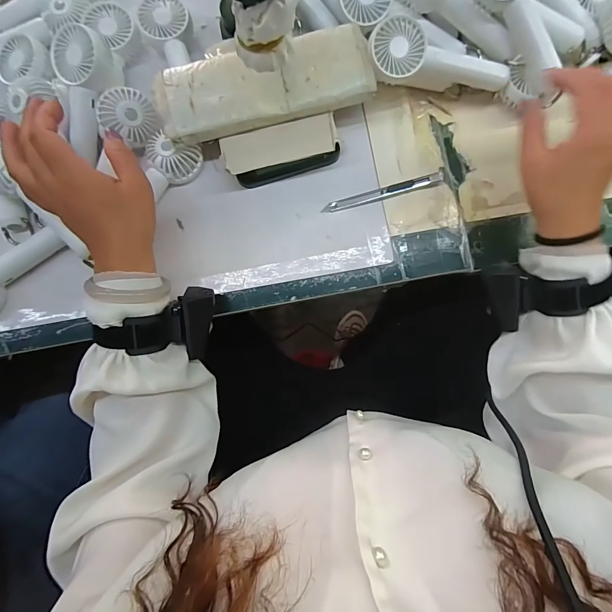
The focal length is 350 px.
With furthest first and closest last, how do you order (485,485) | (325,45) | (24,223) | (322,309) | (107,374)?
(322,309) → (24,223) → (325,45) → (107,374) → (485,485)

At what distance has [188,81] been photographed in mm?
345

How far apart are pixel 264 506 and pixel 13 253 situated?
353 mm

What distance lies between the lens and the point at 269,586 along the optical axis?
203mm

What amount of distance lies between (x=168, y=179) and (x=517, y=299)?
379 mm

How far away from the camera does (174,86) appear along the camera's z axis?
1.133 feet

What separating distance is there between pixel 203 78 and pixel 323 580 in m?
0.421

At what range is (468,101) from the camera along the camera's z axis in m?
0.388

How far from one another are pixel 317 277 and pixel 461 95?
26.6cm

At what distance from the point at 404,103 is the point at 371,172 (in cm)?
8.7

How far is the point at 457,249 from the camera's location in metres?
0.378

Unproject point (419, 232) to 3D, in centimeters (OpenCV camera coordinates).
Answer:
(12.6, -8.2, 38.3)

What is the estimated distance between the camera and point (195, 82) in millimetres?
344

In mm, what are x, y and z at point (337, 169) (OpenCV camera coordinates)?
(36, -157, 393)

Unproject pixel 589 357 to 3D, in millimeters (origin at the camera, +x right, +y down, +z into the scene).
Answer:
(240, 42, 296)

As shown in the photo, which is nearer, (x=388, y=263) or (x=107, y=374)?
(x=107, y=374)

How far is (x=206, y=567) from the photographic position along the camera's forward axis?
0.192 meters

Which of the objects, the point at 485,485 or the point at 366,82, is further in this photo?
the point at 366,82

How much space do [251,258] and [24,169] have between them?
0.207 m

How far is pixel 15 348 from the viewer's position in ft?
1.273

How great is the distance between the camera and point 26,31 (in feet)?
1.214

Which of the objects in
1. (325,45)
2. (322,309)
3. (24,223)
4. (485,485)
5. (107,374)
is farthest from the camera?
(322,309)
